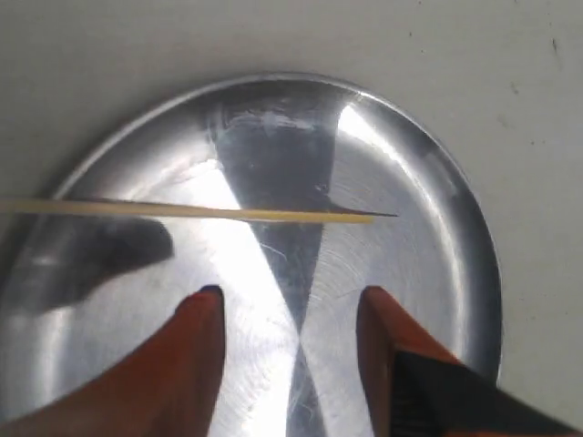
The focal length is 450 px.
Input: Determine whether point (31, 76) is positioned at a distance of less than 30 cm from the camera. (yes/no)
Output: yes
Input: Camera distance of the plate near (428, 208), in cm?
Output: Roughly 24.9 cm.
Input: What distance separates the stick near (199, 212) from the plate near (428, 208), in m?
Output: Approximately 0.129 m.
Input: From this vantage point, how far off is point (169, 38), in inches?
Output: I'd say 7.6 in.
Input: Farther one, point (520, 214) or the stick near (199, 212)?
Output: Point (520, 214) is the farther one.
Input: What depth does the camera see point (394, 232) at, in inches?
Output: Its depth is about 9.5 in.
